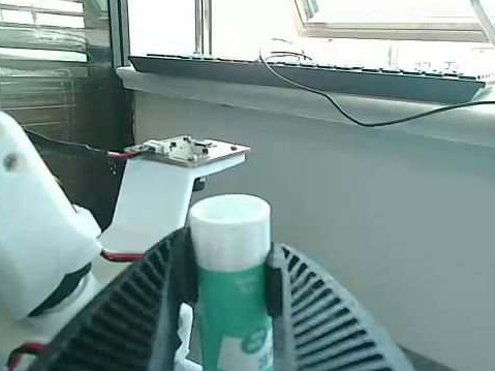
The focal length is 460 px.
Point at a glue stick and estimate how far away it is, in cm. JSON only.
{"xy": [228, 225], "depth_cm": 11.2}
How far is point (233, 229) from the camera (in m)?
0.112
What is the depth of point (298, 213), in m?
0.576
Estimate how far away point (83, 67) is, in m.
0.861
